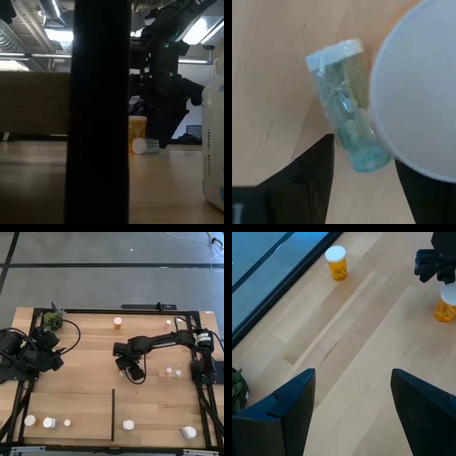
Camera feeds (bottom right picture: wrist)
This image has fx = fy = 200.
Input: gripper has to go right for the upright orange bottle seen at 446,305? Yes or no?
Output: Yes
Input: The upright orange bottle seen at 446,305: how far in front of the fingers, along the direction the hand points in centimeters? A rough figure will do.
Output: 27 cm
